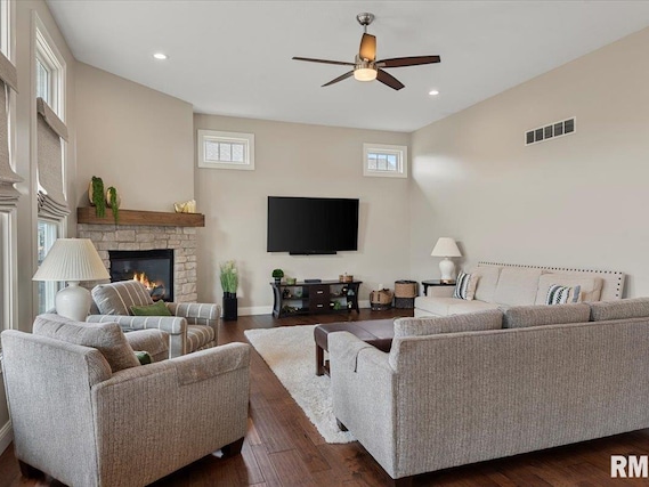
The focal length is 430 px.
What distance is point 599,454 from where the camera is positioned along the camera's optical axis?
96.2 inches

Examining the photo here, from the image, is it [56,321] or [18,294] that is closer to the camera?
[56,321]

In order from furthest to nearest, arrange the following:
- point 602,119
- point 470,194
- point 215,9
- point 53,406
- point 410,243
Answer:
point 410,243
point 470,194
point 602,119
point 215,9
point 53,406

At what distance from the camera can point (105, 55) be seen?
15.3 ft

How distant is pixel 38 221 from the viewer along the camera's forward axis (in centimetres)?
350

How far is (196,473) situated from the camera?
2.32 metres

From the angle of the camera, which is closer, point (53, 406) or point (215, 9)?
point (53, 406)

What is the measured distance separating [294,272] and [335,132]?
2525 mm

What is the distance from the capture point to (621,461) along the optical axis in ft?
7.74

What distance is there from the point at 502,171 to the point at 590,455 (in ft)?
13.1

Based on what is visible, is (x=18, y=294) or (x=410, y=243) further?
(x=410, y=243)

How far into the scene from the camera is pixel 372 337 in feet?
11.4

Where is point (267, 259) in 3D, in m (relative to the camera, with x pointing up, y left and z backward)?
(-0.26, 0.94, -7.10)

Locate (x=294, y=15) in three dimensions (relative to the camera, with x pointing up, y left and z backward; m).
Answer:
(1.99, 0.26, -3.74)

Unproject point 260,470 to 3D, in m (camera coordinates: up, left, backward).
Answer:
(-1.24, 0.35, -2.35)

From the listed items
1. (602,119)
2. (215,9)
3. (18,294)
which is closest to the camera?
(18,294)

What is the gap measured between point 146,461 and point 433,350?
146cm

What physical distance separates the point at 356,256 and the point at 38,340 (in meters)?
5.86

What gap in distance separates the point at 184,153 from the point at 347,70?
2654mm

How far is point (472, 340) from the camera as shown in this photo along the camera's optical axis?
213 centimetres

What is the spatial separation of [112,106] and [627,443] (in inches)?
236

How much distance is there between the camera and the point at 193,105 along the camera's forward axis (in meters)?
6.29

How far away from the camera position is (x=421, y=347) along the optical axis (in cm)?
204
